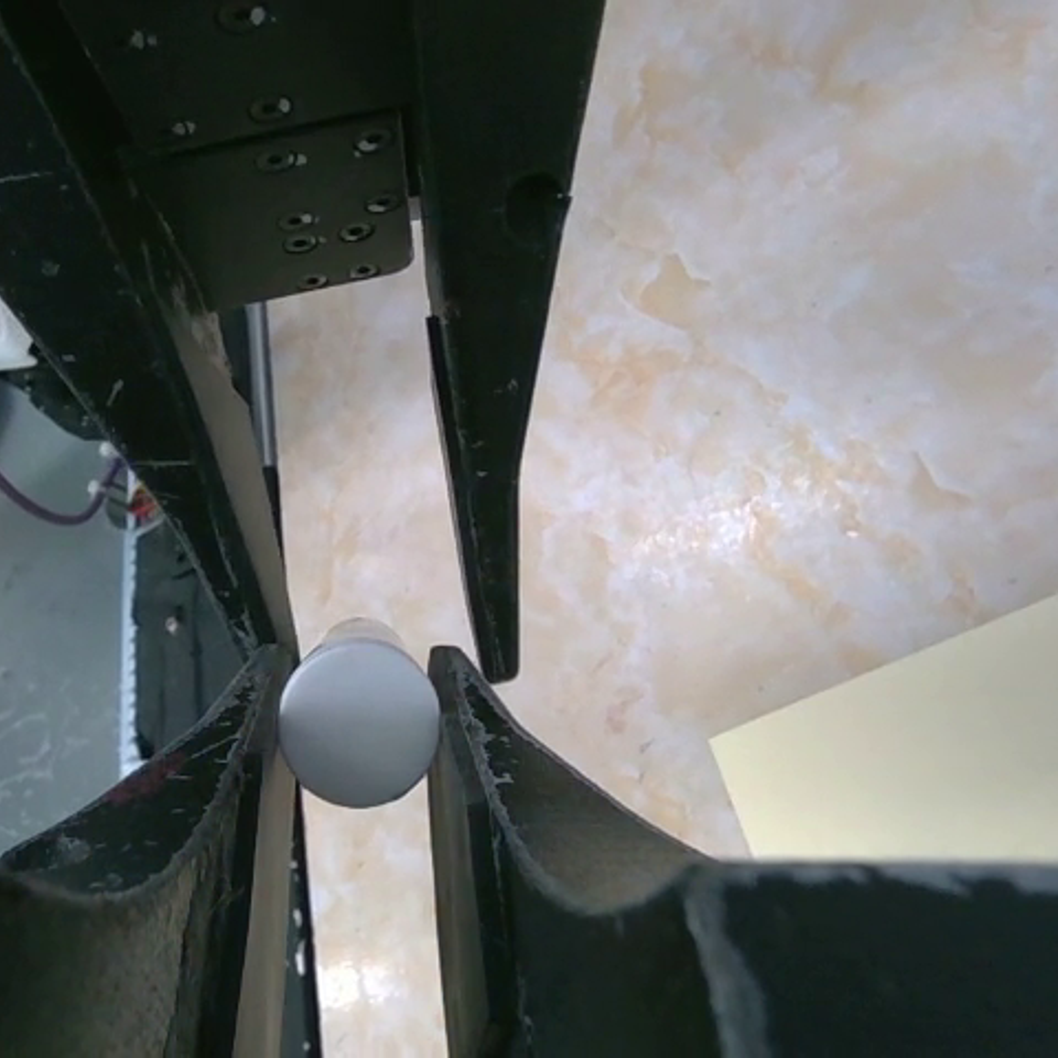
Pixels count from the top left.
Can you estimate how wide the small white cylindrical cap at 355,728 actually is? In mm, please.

19

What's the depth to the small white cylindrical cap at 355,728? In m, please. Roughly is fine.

0.11

